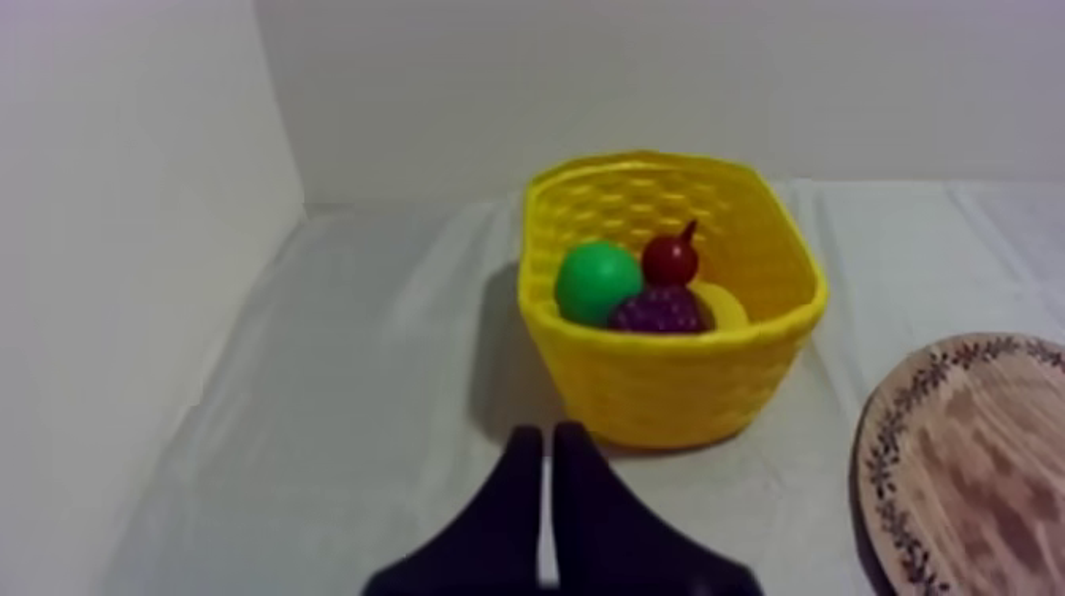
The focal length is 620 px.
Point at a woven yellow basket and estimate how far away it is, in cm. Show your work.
Position in the image: (666, 397)
Opposite edges: (517, 290), (822, 314)
Size in pixels = √((822 − 517)² + (314 − 290)²) = 306 px
Actual size ≈ 17.5 cm
Distance from the camera = focal length × actual size / size in pixels = 620 × 17.5 / 306 = 35.5 cm
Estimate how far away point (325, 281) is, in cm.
61.5
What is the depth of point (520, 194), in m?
0.692
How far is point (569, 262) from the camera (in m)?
0.461
